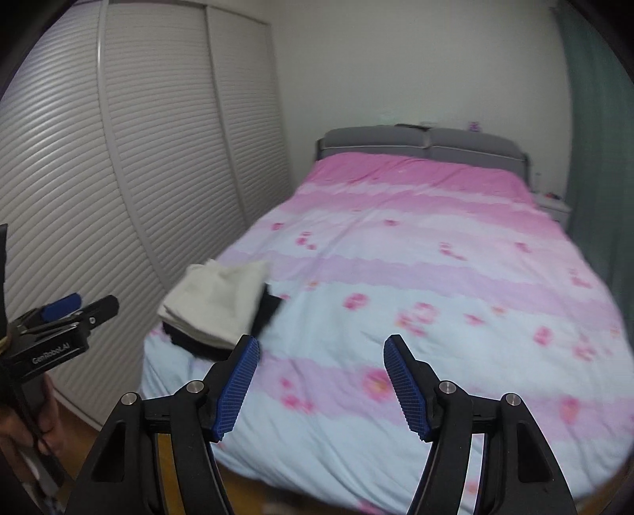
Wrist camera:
Query: ok so the spot at x=438, y=174 and the spot at x=294, y=131, which one is further away from the camera in this shot
Result: spot at x=294, y=131
Query: What's the distance to the spot at x=198, y=133 from the camera position in feet? Leave out the unit.
Result: 4.0
Query: depth of the spot at x=188, y=333
In feet, please. Leave out the unit.
Result: 1.7
Query: How far into the scene is the spot at x=438, y=119, counting from the camera in feet? Leave out the unit.
Result: 5.4
